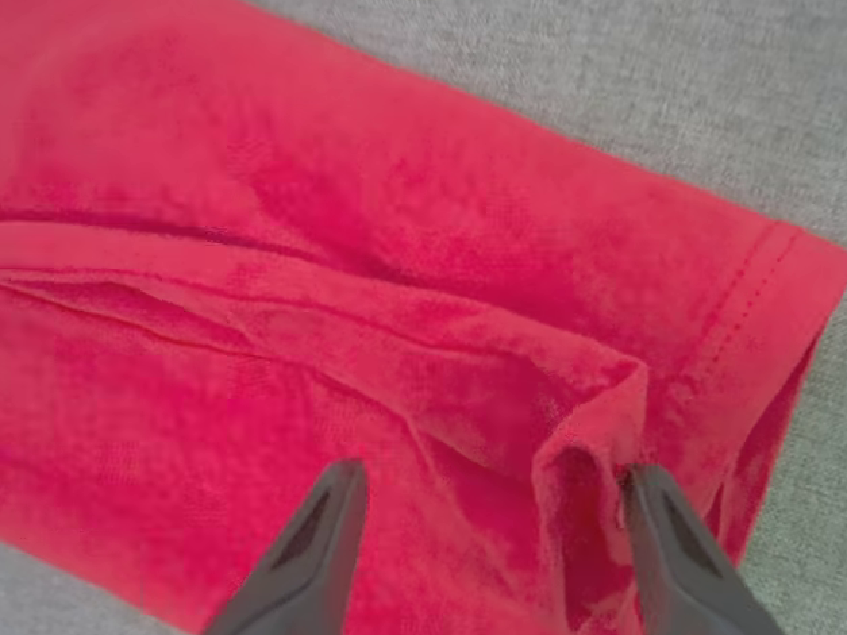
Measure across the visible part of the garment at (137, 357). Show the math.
Physical size ≈ 14.1 cm
Edge pixels: (53, 564), (276, 18)
Size in pixels = √((276 - 53)² + (564 - 18)²) = 590 px
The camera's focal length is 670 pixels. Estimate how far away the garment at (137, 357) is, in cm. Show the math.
Distance = focal length · physical size / size in pixels = 670 · 14.1 / 590 = 16.0 cm
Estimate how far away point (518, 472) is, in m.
0.130
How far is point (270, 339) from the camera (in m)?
0.144
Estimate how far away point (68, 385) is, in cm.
15.9
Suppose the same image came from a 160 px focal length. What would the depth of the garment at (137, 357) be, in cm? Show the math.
Distance = focal length · physical size / size in pixels = 160 · 14.1 / 590 = 3.8 cm
